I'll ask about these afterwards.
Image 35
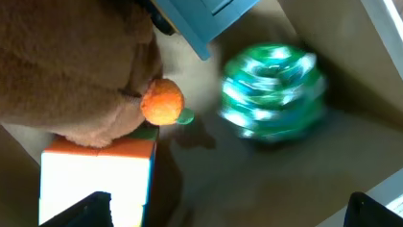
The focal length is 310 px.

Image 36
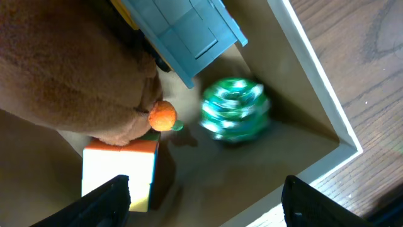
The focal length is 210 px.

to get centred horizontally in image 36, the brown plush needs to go right.
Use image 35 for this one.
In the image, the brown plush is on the left.
